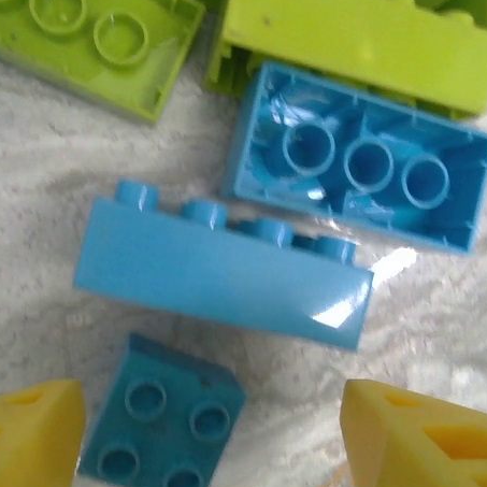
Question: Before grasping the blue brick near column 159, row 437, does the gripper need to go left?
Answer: yes

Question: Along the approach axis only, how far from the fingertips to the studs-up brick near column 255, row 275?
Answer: Looks like 10 millimeters.

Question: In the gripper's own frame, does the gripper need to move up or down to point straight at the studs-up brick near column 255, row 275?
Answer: Go up.

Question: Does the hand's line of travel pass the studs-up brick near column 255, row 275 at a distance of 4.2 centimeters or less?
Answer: yes

